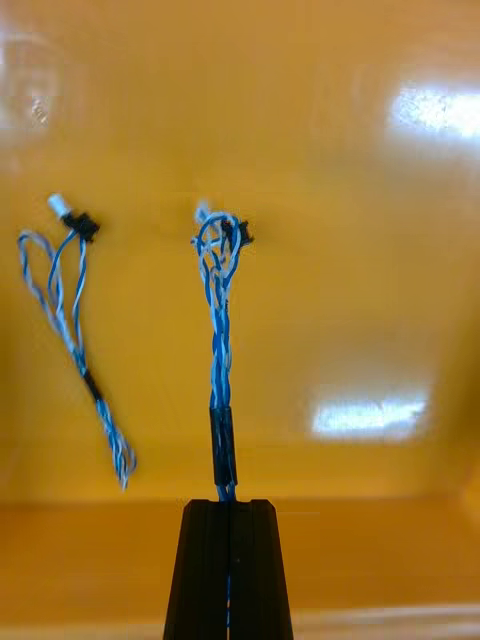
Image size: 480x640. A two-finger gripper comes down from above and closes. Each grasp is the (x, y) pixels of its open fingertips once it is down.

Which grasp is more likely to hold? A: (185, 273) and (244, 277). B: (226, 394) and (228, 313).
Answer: B

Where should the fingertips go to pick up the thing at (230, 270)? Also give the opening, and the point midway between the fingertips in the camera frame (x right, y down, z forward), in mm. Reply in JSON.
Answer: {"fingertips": [[193, 345], [250, 349]], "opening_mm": 27, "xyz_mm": [-4, 13, 186]}

